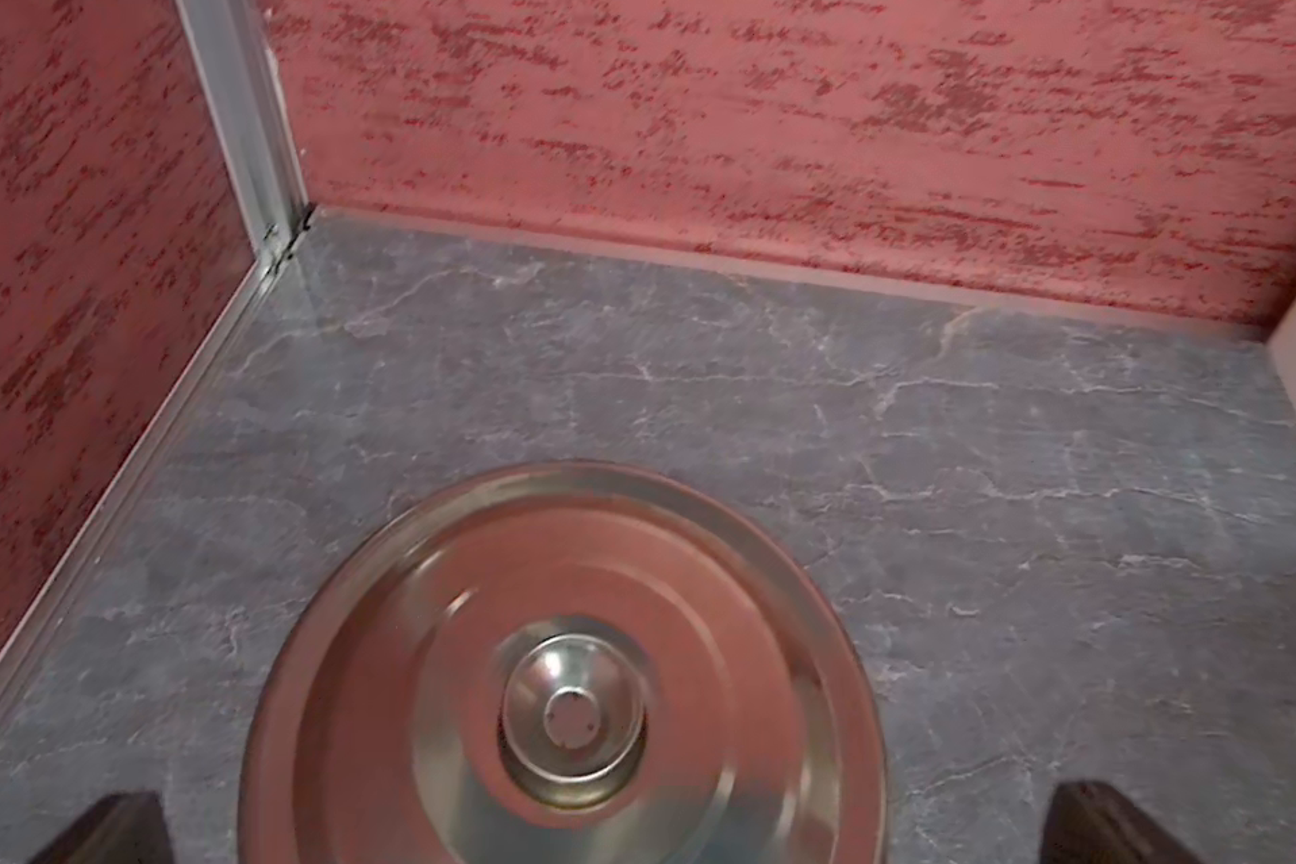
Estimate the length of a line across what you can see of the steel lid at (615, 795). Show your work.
Physical size ≈ 26.1 cm
Edges: (241, 795), (884, 795)
Size in pixels = 884 - 241 = 643 px
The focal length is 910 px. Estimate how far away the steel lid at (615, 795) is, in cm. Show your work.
Depth = focal length · physical size / size in pixels = 910 · 26.1 / 643 = 36.9 cm
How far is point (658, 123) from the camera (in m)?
0.574
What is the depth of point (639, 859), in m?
0.354
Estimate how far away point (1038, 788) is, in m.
0.376
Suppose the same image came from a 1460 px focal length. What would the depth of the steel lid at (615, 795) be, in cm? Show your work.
Depth = focal length · physical size / size in pixels = 1460 · 26.1 / 643 = 59.3 cm
